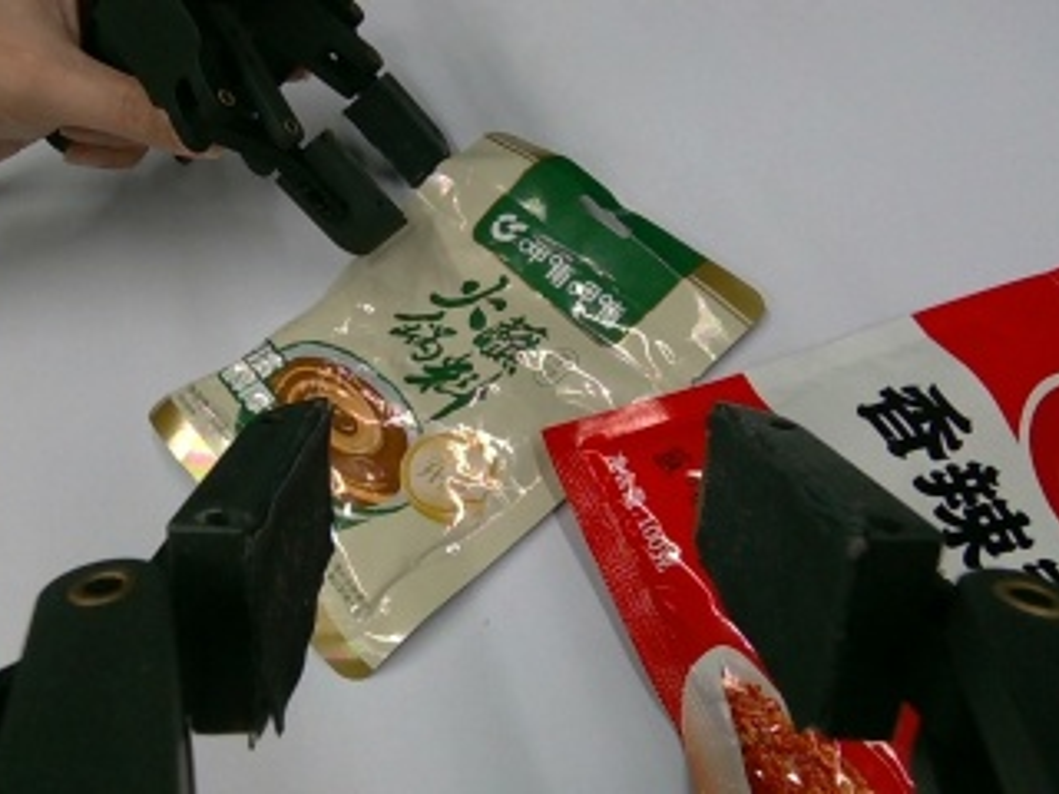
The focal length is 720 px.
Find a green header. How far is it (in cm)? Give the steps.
Position in the image: (574, 246)
Endpoints: (546, 295), (619, 205)
Apparent span = √((619 − 546)² + (295 − 205)²) = 116 px
Physical span ≈ 4.3 cm
Depth = focal length × physical span ÷ apparent span = 720 × 4.3 ÷ 116 = 26.7 cm
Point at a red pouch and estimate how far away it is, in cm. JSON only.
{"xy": [941, 448], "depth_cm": 20.0}
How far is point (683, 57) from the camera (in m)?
0.309
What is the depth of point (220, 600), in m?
0.069
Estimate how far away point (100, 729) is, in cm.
5.2
